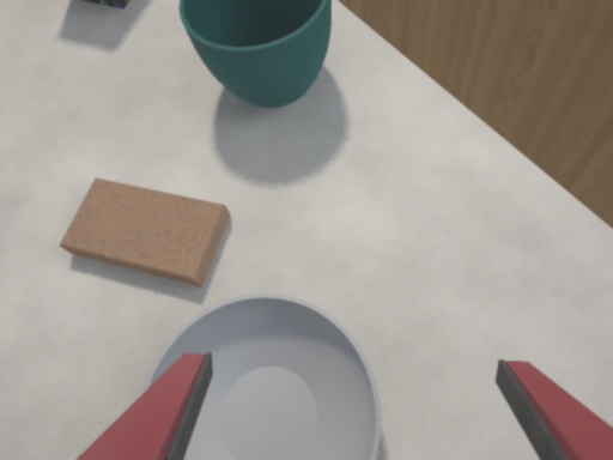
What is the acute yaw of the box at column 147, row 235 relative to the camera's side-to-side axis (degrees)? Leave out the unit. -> 16
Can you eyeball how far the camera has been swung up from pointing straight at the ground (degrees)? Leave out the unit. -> 26
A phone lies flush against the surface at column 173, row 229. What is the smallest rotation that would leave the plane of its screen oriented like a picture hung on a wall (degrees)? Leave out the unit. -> 90
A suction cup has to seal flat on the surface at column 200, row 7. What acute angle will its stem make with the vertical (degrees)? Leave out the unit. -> 86
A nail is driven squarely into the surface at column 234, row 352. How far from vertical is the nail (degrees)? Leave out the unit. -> 33
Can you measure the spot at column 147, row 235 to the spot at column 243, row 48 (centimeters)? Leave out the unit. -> 9.0
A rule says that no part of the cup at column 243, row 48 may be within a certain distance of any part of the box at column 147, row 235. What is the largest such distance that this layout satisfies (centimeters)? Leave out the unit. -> 5.5
